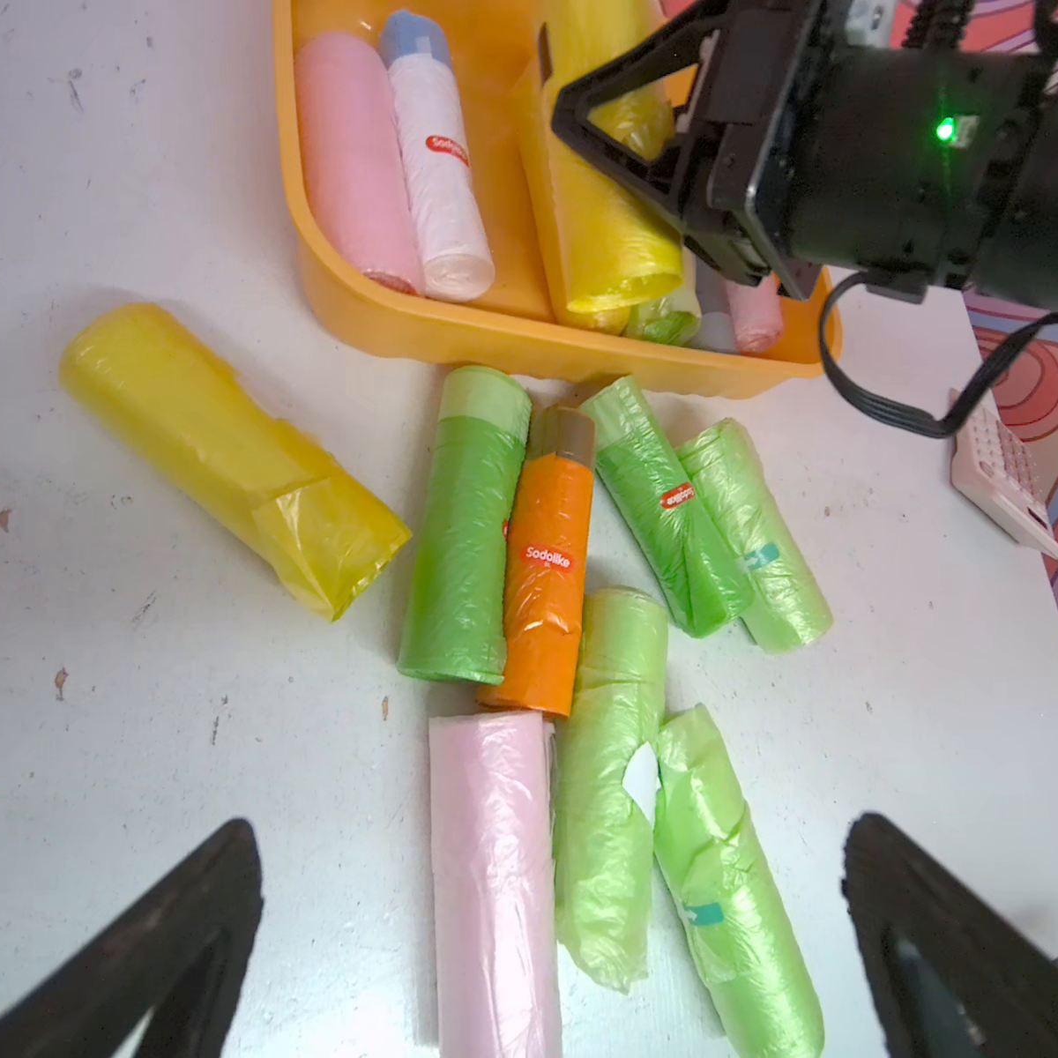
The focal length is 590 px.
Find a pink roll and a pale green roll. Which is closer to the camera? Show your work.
Pink roll: pixel (493, 865), depth ≈ 23.4 cm
Pale green roll: pixel (740, 935), depth ≈ 28.0 cm
Comparison: 23.4 < 28.0
Answer: pink roll
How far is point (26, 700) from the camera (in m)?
0.216
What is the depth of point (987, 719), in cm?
47.8
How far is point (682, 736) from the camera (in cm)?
28.8
